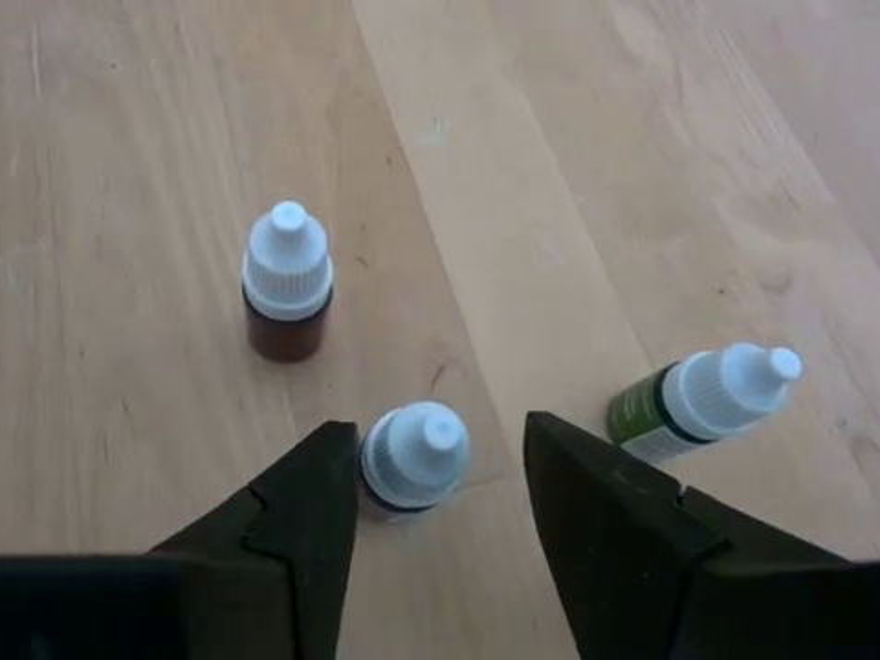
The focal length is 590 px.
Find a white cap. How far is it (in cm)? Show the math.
Position in the image: (286, 272)
Edge pixels: (244, 260), (330, 260)
Apparent size = 330 - 244 = 86 px
True size ≈ 1.5 cm
Distance from the camera = focal length * true size / apparent size = 590 * 1.5 / 86 = 10.3 cm
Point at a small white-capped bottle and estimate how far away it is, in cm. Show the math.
Position in the image: (715, 393)
Edge pixels: (690, 358), (719, 439)
Apparent size = sqrt((719 - 690)^2 + (439 - 358)^2) = 86 px
True size ≈ 1.7 cm
Distance from the camera = focal length * true size / apparent size = 590 * 1.7 / 86 = 11.7 cm
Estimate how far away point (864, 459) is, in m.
0.15
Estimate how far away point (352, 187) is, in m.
0.16
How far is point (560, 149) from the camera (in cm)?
18.0
